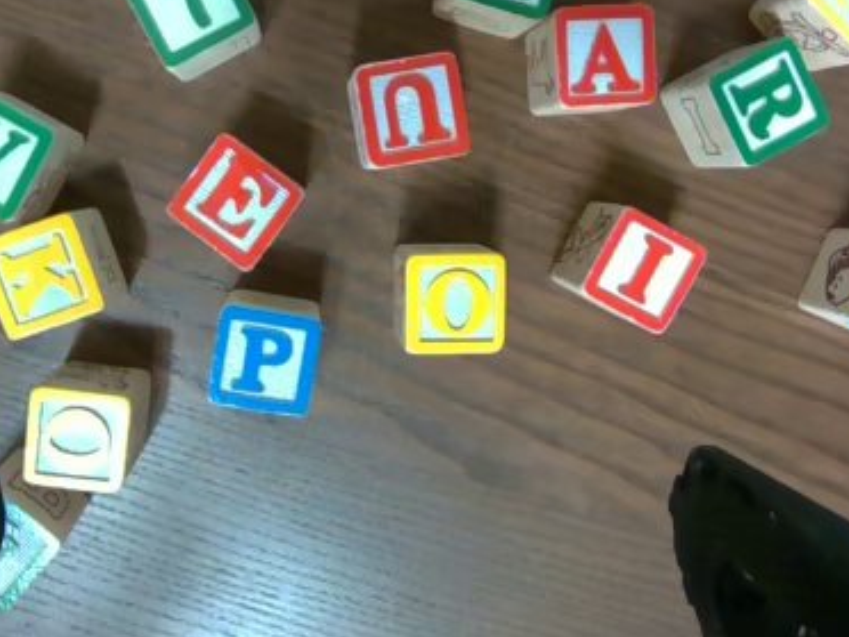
<question>Which side of the yellow cube at pixel (49, 263) is the midpoint between the yellow-topped end cube at pixel (450, 275) and the yellow cube at pixel (49, 263), left or right?
Options: right | left</question>
<answer>right</answer>
<question>If a robot wrongly reported which side of the yellow cube at pixel (49, 263) the yellow-topped end cube at pixel (450, 275) is on, what did it report, right or left?
Options: left | right</question>
<answer>left</answer>
